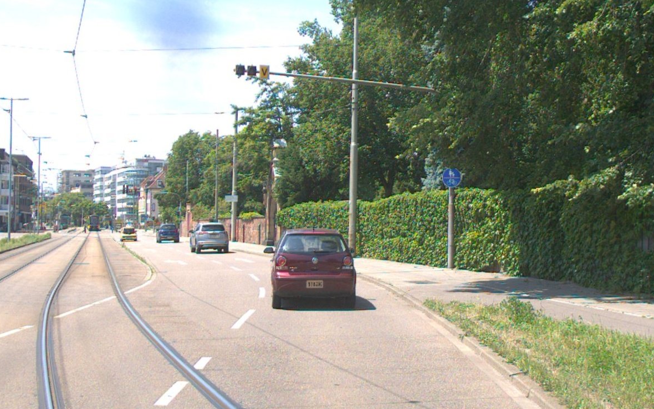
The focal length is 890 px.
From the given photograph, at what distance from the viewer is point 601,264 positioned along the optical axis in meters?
19.8

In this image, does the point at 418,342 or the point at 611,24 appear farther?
the point at 611,24

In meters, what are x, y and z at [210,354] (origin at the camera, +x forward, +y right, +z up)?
(11.24, -1.46, -1.80)

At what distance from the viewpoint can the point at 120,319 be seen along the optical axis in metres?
15.6

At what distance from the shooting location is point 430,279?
79.1 ft

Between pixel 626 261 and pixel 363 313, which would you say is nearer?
pixel 363 313

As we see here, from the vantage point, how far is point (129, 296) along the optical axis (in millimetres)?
20544

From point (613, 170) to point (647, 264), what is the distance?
2752 millimetres

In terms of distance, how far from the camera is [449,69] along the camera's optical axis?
20838mm

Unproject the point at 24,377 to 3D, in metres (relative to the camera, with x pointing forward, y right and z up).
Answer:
(9.49, -3.21, -1.75)

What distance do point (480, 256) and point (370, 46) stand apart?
94.6 feet

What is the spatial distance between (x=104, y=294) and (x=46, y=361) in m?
10.7

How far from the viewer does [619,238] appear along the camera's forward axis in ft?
63.1

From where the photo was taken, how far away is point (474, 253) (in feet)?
88.1

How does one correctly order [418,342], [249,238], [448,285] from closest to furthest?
[418,342]
[448,285]
[249,238]

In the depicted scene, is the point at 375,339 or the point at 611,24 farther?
the point at 611,24

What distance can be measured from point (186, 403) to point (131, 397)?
1.95 feet

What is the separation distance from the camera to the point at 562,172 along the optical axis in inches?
775

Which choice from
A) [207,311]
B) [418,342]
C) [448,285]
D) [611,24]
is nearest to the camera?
[418,342]

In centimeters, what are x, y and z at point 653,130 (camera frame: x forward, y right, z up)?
(1631, 598, 129)

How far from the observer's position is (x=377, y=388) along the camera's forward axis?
8956 mm

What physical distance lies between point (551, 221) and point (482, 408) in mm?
15307

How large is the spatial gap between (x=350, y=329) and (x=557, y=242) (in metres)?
9.87
